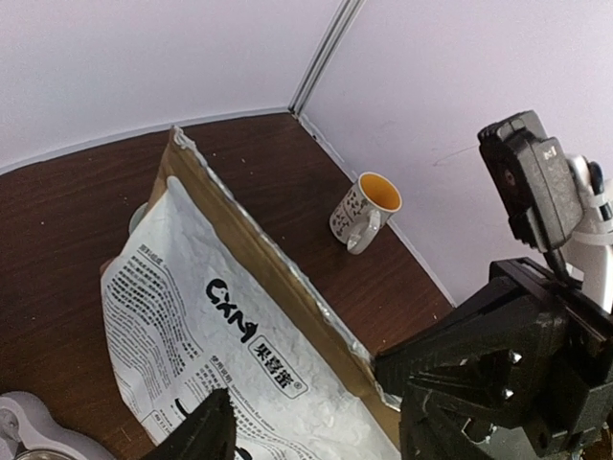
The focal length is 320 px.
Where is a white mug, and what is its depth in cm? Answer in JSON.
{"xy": [354, 208], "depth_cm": 54.1}
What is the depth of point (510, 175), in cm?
10.9
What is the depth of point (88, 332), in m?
0.330
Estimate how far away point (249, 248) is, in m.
0.167
